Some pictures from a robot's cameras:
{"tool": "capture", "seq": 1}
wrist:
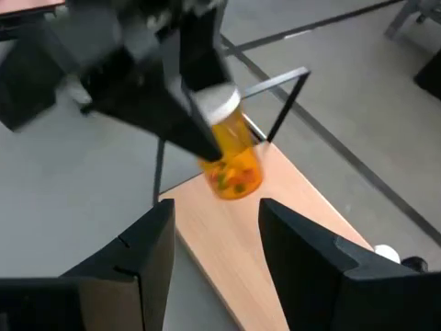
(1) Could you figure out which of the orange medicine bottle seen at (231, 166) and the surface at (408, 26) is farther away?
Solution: The surface at (408, 26).
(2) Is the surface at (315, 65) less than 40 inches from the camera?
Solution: No.
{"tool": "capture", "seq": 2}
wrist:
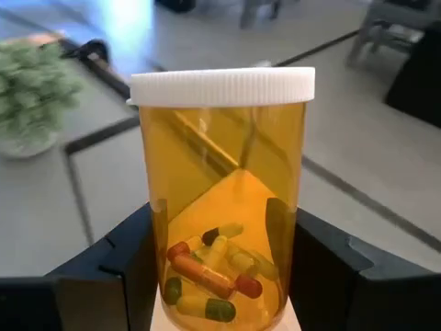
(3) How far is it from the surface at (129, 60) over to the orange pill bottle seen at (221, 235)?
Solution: 100.2 inches.
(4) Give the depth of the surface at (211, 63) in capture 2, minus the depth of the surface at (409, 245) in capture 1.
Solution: 38.7 inches.
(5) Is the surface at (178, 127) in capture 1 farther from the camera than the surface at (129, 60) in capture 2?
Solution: No.
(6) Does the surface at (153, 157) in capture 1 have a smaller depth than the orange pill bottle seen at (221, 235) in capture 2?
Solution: No.
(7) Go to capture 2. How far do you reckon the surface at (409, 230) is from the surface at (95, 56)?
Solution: 63.1 inches.
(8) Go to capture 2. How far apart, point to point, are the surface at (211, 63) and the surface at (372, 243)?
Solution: 70.8 inches.
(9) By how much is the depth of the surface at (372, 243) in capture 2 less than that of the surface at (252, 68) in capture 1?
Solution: 23.7 inches.
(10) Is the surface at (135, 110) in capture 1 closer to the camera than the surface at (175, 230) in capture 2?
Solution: No.
